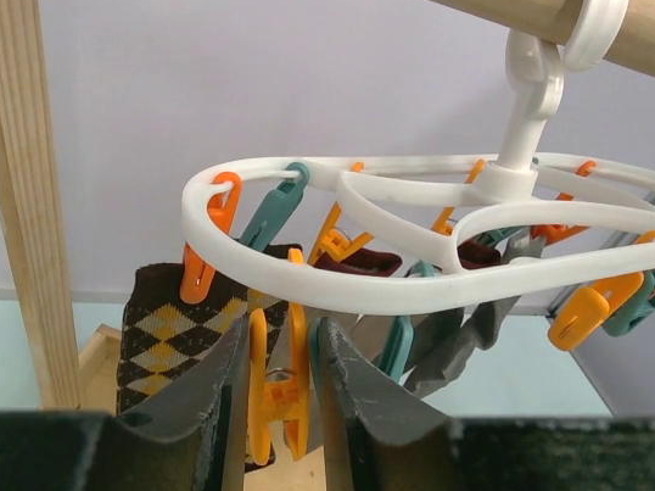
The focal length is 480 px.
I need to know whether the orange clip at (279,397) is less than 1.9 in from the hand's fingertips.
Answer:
Yes.
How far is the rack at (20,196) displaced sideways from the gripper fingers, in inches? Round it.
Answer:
7 in left.
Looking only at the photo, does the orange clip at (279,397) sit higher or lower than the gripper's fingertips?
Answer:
Lower.
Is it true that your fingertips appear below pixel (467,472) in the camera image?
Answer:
No.
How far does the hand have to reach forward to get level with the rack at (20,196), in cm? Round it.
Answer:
16 cm.
